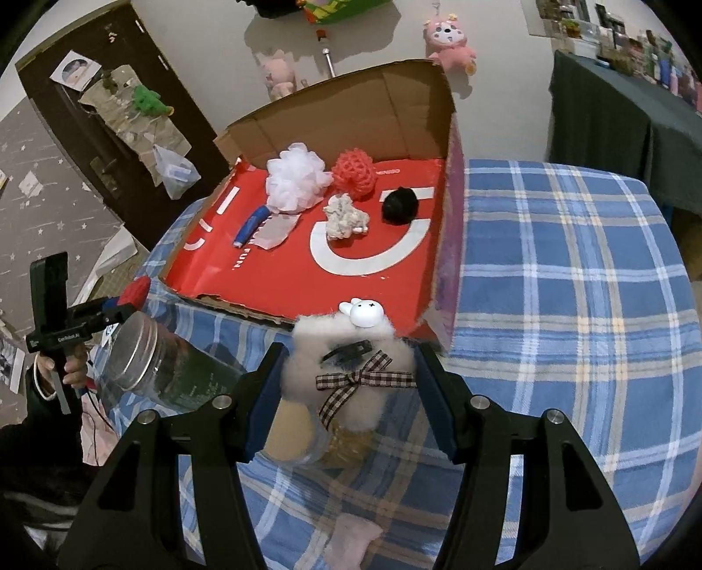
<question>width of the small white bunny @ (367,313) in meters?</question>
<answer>~0.013 meters</answer>
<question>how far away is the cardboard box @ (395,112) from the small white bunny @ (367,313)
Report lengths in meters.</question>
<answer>~0.281 meters</answer>
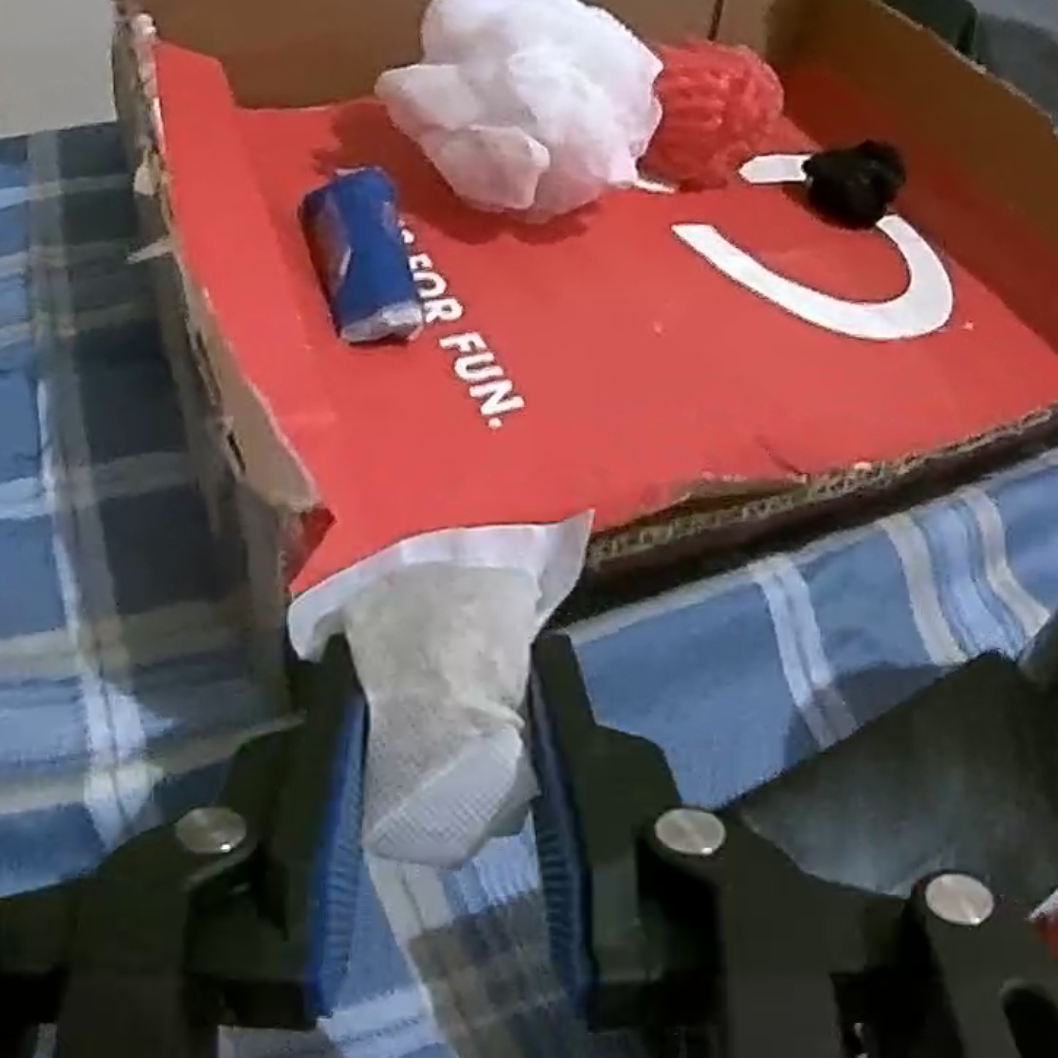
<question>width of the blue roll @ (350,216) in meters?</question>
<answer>~0.028 meters</answer>
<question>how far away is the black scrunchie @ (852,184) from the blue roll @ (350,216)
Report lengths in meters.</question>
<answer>~0.219 meters</answer>
